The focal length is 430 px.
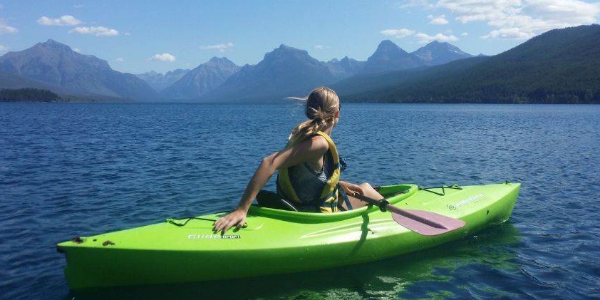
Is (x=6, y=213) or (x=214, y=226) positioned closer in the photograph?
(x=214, y=226)

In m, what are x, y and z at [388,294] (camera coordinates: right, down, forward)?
(1.35, 2.22, 6.68)

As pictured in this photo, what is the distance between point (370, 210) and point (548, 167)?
14339 millimetres

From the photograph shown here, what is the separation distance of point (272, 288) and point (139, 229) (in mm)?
2196

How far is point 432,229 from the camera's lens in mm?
7373

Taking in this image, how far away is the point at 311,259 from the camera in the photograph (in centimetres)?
694

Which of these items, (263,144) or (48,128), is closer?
(263,144)

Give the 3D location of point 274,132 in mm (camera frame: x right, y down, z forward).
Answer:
(-2400, -1629, 41300)

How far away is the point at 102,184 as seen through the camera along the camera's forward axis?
1494 centimetres

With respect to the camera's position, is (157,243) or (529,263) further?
(529,263)

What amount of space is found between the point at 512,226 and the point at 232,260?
6.98 metres

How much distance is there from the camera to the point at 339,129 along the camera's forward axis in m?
44.9

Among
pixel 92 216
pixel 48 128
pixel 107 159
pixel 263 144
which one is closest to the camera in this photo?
pixel 92 216

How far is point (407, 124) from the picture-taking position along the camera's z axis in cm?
5354

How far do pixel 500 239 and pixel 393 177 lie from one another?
24.7 feet

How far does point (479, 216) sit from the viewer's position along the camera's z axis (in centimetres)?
926

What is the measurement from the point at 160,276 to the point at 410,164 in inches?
604

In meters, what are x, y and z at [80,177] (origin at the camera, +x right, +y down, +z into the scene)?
(-8.24, 1.02, 16.48)

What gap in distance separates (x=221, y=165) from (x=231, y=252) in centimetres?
1343

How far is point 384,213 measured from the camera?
25.7ft

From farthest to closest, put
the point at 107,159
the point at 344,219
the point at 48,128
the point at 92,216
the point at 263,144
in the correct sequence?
1. the point at 48,128
2. the point at 263,144
3. the point at 107,159
4. the point at 92,216
5. the point at 344,219

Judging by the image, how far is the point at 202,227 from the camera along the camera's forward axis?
6.67m

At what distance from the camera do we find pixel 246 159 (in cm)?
2161
